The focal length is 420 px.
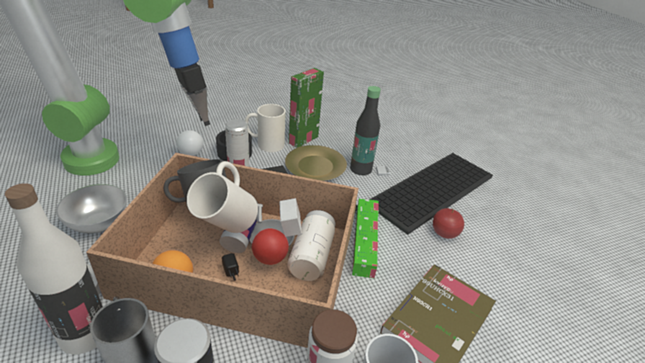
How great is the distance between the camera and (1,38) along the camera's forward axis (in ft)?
5.320

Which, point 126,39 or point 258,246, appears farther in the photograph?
point 126,39

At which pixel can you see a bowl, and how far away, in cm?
(91,207), 91.6 cm

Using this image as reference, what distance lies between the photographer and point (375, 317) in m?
0.766

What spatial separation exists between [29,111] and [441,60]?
4.943ft

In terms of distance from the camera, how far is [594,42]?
218.4 centimetres

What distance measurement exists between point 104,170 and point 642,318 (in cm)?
119.6

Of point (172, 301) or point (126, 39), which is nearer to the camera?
point (172, 301)

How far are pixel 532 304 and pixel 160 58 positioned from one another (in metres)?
1.452

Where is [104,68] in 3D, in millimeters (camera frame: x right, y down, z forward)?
(-764, -398, 1489)

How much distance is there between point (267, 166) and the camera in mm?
1105

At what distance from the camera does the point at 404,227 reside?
93.9cm

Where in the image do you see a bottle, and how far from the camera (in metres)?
(366, 135), 1.030 metres

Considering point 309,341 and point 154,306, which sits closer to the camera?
point 309,341

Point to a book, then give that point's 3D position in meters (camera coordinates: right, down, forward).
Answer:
(440,317), at (0.207, 0.239, 0.747)

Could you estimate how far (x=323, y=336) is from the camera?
564 mm

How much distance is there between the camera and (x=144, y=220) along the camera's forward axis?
0.825m

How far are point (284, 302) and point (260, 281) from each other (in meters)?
0.169

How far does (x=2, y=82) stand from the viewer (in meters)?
1.348

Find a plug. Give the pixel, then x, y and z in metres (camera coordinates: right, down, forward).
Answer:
(230, 265), at (-0.171, 0.157, 0.792)

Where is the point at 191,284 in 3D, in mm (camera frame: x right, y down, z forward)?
(-206, 163, 670)
